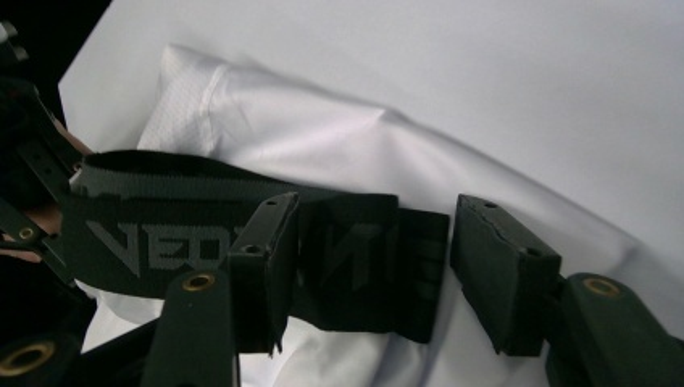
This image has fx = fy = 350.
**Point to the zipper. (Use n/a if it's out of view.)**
n/a

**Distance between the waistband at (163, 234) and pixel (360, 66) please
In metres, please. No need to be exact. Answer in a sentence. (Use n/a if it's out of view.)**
A string stretched from the waistband at (163, 234) to pixel (360, 66) would measure 0.11 meters.

